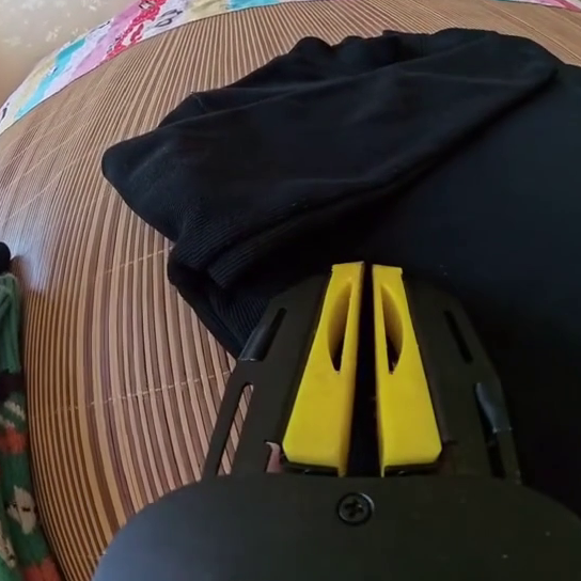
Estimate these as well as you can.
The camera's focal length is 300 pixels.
Question: Report the depth value at the spot at pixel (178, 193).
Answer: About 0.209 m.

Question: Report the depth value at the spot at pixel (114, 136).
Answer: About 0.358 m.

Question: Report the depth value at the spot at pixel (155, 379).
Answer: About 0.195 m.

Question: Report the depth value at the spot at pixel (438, 43).
Answer: About 0.304 m.

Question: Report the depth value at the spot at pixel (154, 100).
Answer: About 0.379 m.

Question: Report the depth value at the spot at pixel (104, 351).
Answer: About 0.214 m.

